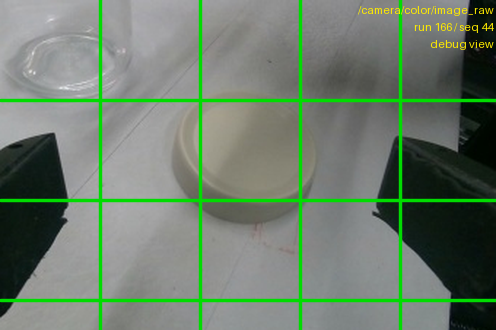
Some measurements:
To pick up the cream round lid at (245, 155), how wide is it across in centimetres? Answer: 8.1 cm
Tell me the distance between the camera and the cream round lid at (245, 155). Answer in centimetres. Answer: 17.4 cm
